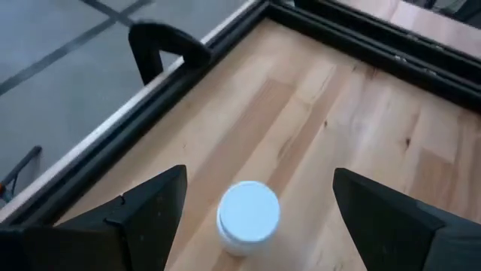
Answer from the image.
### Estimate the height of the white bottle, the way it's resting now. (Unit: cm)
7.1 centimetres.

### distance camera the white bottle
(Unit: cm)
14.0 centimetres.

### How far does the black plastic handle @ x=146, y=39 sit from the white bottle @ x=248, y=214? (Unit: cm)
22.2 centimetres.

